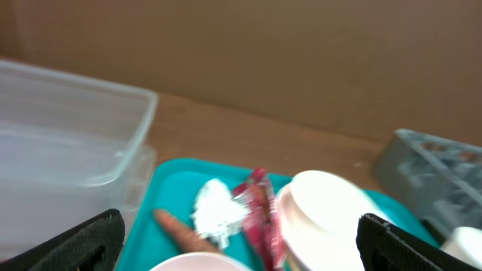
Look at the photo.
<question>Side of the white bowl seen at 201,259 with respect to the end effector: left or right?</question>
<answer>Left</answer>
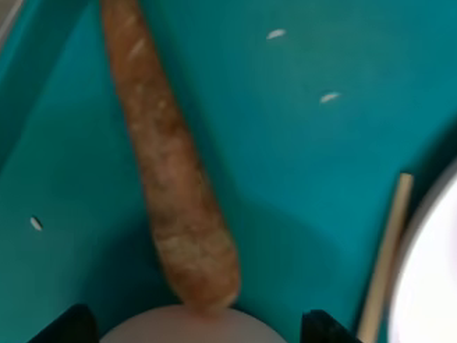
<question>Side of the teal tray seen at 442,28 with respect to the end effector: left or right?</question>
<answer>Right</answer>
